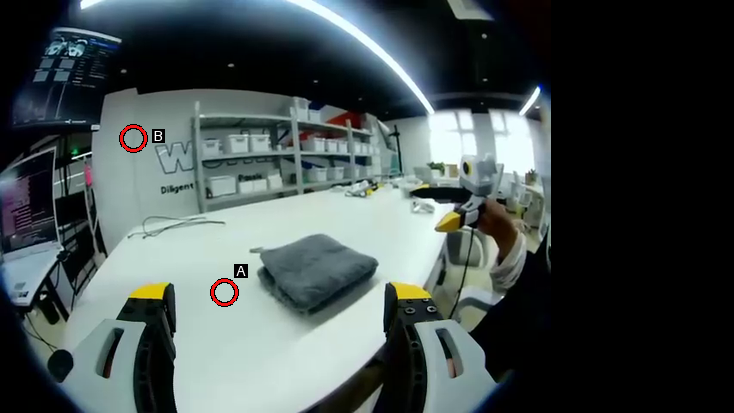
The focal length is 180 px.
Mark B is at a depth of 75 inches.
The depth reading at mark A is 13 inches.
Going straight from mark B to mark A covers 111 inches.
